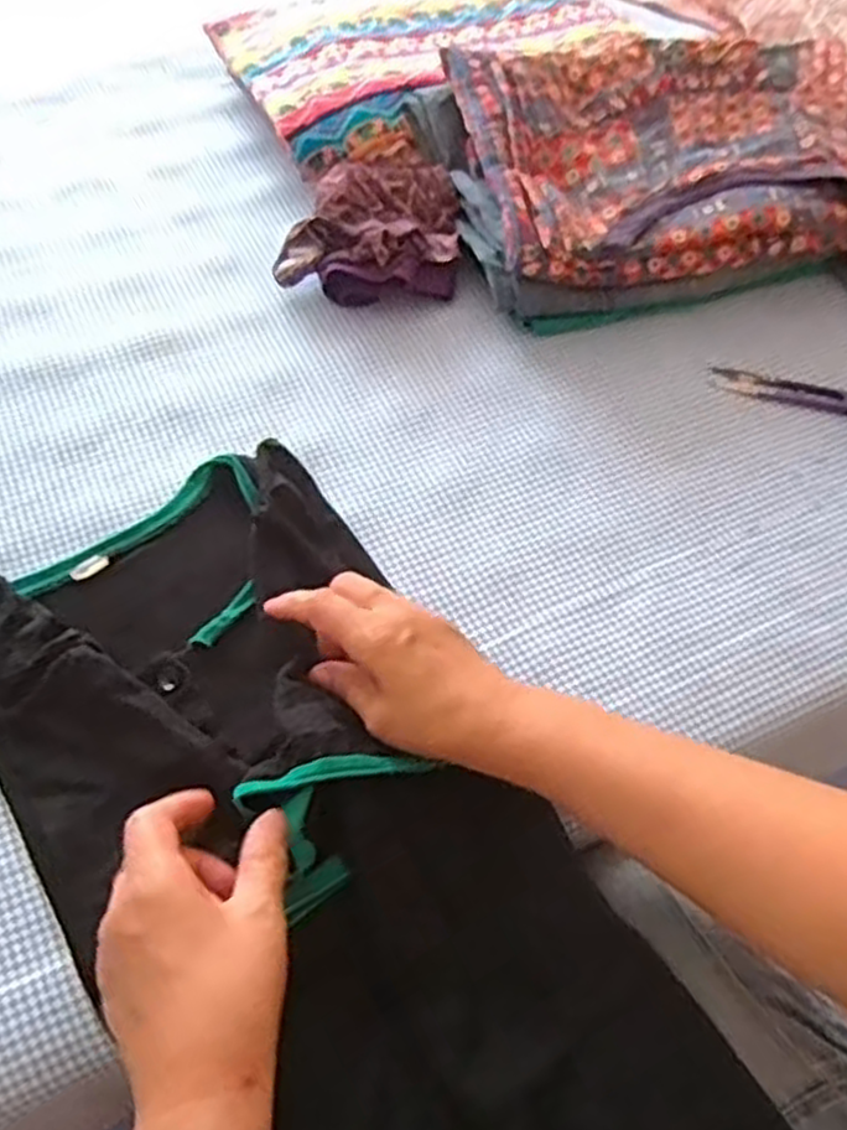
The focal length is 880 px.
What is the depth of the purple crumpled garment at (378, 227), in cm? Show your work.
Opposite edges: (278, 256), (460, 256)
Physical size: about 13.7 cm
Size in pixels = 460 - 278 = 182 px
Distance from the camera = focal length * physical size / size in pixels = 880 * 13.7 / 182 = 66.2 cm
